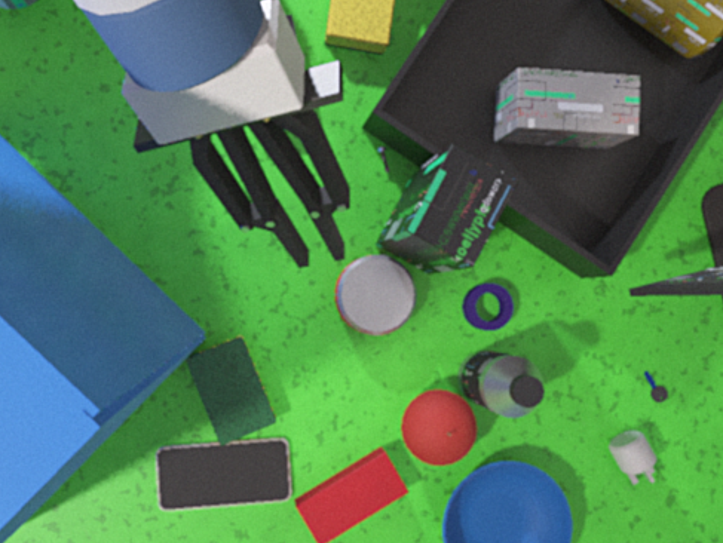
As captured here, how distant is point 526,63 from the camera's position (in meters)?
0.880

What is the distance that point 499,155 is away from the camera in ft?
2.858

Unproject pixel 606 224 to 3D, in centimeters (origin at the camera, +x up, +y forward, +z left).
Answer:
(5.3, 88.6, -27.6)

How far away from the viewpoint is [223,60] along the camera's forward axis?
12.08 inches

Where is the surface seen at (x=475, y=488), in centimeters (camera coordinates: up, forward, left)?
(-23.9, 84.9, -12.5)

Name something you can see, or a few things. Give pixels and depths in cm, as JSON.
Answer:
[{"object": "can", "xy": [376, 294], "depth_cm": 81.3}, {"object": "box", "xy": [447, 212], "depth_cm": 68.5}]

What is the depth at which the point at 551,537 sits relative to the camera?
2.770ft

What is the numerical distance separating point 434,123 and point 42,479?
693 mm

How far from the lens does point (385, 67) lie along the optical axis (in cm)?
85.9

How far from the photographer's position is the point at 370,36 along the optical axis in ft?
2.699

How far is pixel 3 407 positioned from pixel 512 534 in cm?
72.8

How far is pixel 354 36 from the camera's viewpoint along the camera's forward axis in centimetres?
82.0

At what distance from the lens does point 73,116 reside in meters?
0.808
